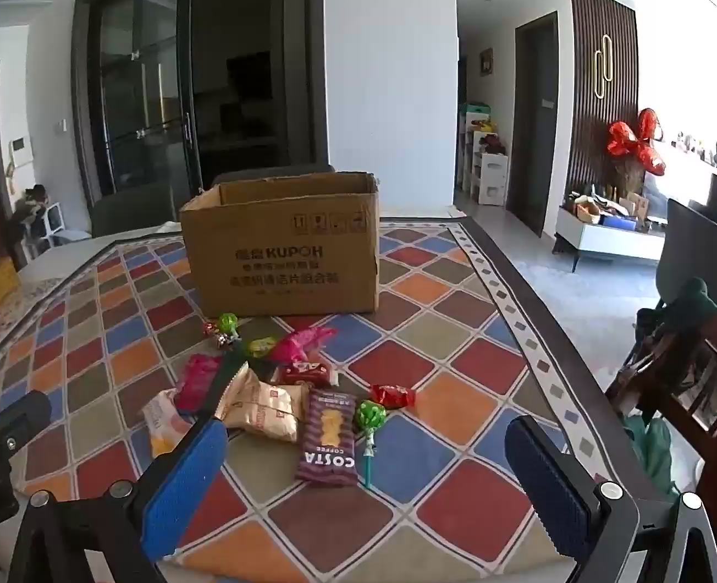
Input: checking depth order, the low white cabinet at (609, 237) or the dark doorway at (535, 125) nearer the camera?
Output: low white cabinet
Input: Along the viewing direction, how far away is the slatted dark panel at (604, 86) in mm?
Output: 1658
Input: Give an estimate of the distance between the pale floor at (582, 290) and the low white cabinet at (609, 237). Answer in mm.
Output: 485
Input: Checking: how far is the dark doorway at (535, 125) from the slatted dark panel at (604, 86) in mm?
Output: 1157
